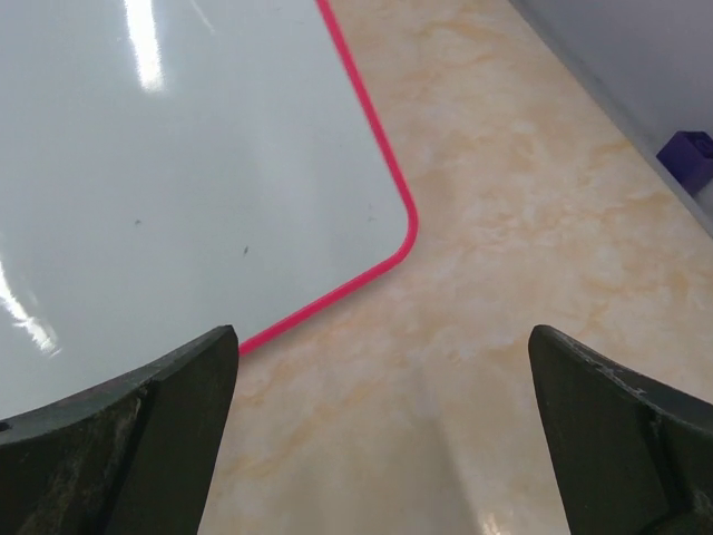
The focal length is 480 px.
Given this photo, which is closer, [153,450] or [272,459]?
[153,450]

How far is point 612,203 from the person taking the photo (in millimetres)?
301

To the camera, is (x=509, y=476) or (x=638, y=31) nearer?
(x=509, y=476)

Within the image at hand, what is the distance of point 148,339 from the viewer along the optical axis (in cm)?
22.6

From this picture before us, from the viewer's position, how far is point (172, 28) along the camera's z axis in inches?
8.22

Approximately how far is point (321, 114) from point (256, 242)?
0.07 meters

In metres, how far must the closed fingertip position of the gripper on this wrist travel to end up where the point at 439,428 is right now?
0.11

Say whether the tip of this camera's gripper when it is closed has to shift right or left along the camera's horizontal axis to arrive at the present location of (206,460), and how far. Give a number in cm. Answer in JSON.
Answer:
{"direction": "left", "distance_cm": 4.6}

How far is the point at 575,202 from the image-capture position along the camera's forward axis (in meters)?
0.30

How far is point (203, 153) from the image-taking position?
222 mm

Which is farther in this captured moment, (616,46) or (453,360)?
(616,46)

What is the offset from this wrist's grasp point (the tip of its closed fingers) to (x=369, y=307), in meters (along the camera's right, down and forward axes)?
(-0.001, 0.001, 0.123)

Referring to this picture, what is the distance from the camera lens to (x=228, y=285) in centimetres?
23.5

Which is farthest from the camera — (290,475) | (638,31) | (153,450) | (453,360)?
(638,31)

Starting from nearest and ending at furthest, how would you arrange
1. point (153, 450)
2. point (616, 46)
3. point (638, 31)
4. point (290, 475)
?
point (153, 450) < point (290, 475) < point (638, 31) < point (616, 46)

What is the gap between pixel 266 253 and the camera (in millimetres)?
239

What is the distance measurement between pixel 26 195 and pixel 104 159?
0.03 m

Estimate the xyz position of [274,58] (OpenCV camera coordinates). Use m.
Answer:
(-0.037, -0.096, 0.225)

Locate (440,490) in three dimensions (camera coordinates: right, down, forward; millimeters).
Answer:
(39, 103, 218)

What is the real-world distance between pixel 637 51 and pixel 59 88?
15.66 inches

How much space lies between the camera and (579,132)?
33.7cm

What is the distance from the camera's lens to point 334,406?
0.798 ft

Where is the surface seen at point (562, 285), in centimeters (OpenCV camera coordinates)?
(12.0, 1.1, 27.1)

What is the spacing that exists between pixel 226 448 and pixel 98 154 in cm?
14.4

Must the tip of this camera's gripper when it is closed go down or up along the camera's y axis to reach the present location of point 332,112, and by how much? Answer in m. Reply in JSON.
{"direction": "up", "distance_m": 0.098}

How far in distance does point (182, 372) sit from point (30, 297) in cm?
13.7

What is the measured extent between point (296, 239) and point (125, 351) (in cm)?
9.2
